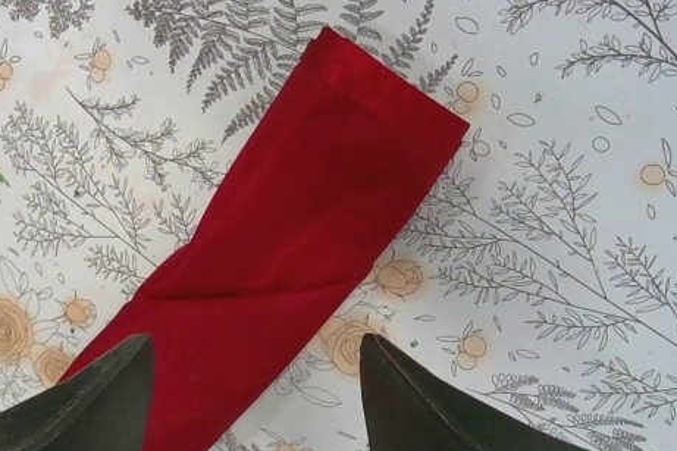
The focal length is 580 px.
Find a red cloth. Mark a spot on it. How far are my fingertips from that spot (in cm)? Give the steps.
Where the fingertips would meet: pixel (255, 348), depth ≈ 14.9 cm
Red cloth: pixel (350, 149), depth ≈ 22.5 cm
Forward = object depth - fingertip depth = 22.5 - 14.9 = 7.6 cm
Right of the fingertips ≈ 3.6 cm
Down from the fingertips ≈ -6.8 cm
Straight-line distance = √(forward² + right² + down²) = √(7.6² + 3.6² + (-6.8)²) = 10.8 cm
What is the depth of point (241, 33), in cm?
26.8
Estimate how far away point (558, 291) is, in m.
0.241
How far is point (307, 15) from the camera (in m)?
0.257
